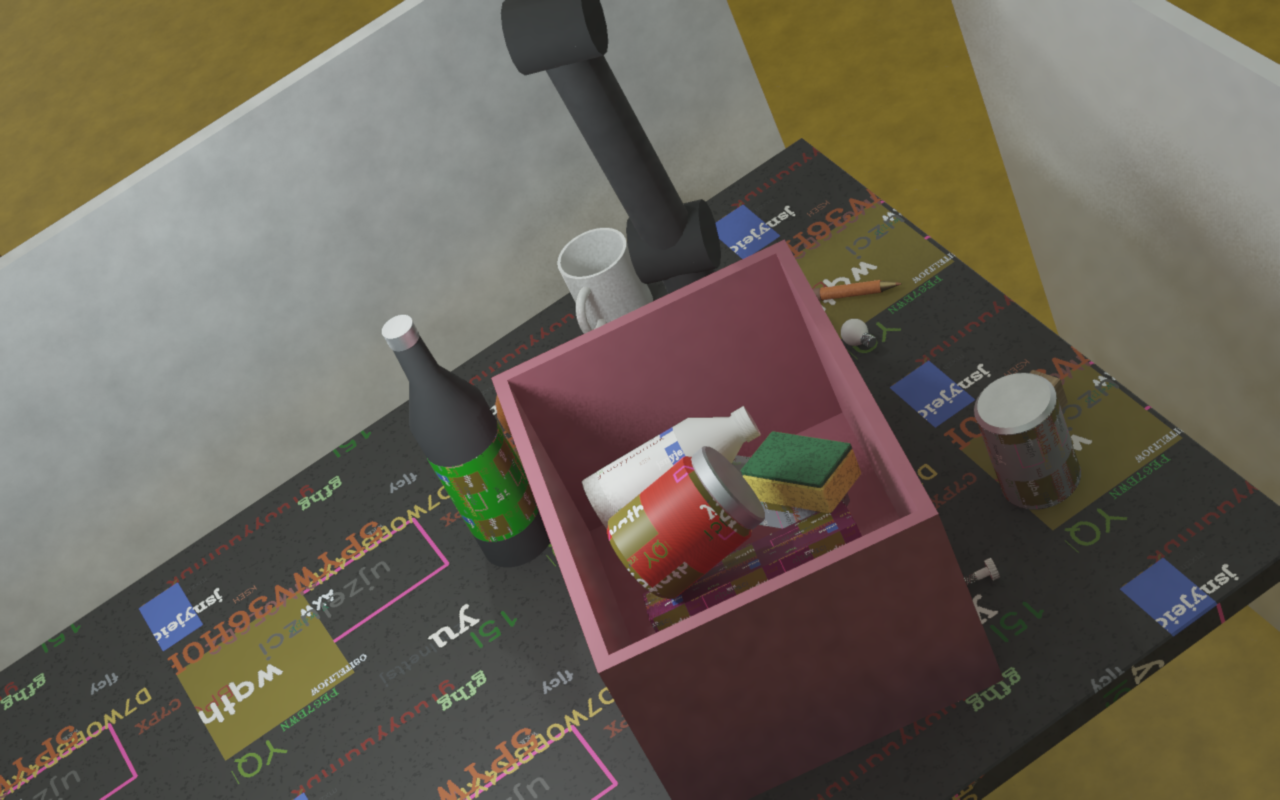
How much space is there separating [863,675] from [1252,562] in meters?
0.352

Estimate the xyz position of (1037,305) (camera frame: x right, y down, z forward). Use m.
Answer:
(0.590, -0.140, 3.535)

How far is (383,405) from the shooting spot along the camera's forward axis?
2.697m

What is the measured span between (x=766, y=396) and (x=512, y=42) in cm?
43.2

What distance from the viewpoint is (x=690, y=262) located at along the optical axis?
2357 millimetres

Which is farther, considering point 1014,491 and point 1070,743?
point 1070,743

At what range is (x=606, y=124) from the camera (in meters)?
2.207

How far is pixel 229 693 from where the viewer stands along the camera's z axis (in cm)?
236.3

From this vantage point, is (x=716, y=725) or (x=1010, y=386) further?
(x=1010, y=386)

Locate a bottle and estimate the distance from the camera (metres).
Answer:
(469,453), 2.242 metres

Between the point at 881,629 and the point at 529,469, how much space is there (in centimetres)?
35.2

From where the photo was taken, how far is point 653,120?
2.681m

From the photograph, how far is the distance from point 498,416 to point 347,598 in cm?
24.0

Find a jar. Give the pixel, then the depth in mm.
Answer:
(685, 523), 1971 mm

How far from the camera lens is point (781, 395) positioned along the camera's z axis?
2.301 m

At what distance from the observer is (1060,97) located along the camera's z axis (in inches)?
101.66

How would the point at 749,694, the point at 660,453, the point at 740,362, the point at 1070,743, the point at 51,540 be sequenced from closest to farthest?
the point at 749,694 → the point at 660,453 → the point at 740,362 → the point at 51,540 → the point at 1070,743

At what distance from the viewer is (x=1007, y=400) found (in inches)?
83.33

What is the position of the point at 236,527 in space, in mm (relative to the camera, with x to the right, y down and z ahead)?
(-429, 136, 2536)
